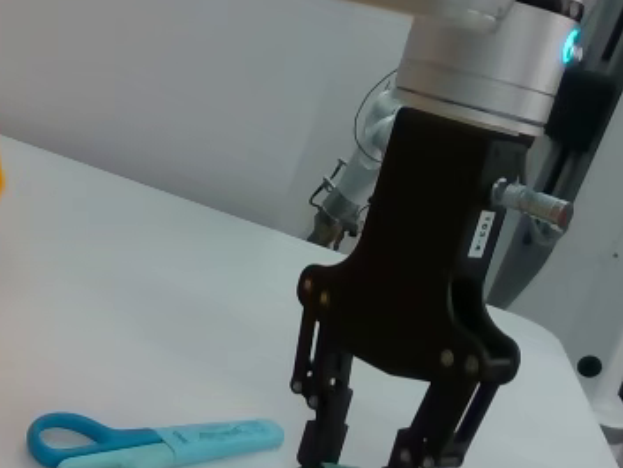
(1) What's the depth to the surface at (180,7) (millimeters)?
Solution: About 762 millimeters.
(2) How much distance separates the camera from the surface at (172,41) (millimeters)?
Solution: Estimated at 769 millimeters.
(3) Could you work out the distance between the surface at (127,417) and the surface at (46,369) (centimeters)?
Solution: It's about 4.3 centimeters.
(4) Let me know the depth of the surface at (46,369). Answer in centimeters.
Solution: Approximately 45.8 centimeters.
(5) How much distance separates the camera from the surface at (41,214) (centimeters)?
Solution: 62.9 centimeters from the camera.
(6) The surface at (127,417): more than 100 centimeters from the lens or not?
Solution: No.
